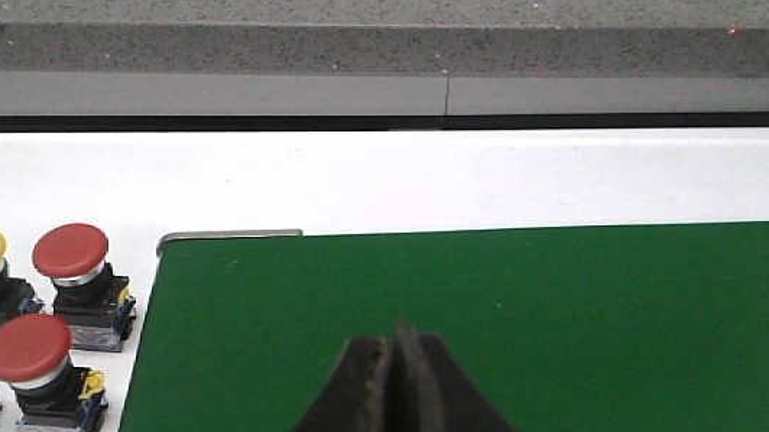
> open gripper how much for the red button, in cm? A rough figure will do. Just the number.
4
